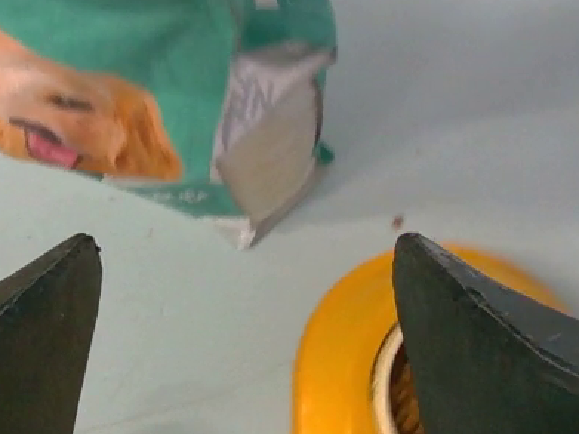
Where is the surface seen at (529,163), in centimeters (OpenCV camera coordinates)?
(18.6, -4.2, 50.7)

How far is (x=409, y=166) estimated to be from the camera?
19.43 inches

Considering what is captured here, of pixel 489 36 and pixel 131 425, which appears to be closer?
pixel 131 425

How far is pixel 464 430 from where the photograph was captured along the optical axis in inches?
4.17

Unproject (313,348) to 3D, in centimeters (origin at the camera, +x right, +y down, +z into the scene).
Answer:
(1.5, 8.8, 43.9)

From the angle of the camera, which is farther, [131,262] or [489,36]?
[489,36]

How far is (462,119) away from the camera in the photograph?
0.509 meters

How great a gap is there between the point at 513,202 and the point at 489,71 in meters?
0.110

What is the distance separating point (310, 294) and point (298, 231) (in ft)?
0.149

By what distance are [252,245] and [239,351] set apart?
0.246ft

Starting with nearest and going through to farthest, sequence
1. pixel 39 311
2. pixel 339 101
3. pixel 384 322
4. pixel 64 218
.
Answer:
pixel 39 311
pixel 384 322
pixel 64 218
pixel 339 101

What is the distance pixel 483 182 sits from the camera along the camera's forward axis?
498 millimetres

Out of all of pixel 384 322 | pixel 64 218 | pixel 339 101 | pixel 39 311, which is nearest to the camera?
pixel 39 311

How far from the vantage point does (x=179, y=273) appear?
45.1 centimetres

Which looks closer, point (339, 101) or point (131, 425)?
point (131, 425)

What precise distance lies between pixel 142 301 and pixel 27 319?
1.146 feet

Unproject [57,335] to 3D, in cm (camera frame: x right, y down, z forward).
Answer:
(-4.3, 2.2, 11.6)

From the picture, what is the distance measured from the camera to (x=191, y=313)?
0.445 metres

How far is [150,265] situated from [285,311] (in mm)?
100

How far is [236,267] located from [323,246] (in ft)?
0.214

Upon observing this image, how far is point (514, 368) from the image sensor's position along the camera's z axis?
0.279ft

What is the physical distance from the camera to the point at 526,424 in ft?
0.270

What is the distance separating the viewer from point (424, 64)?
51.7 cm
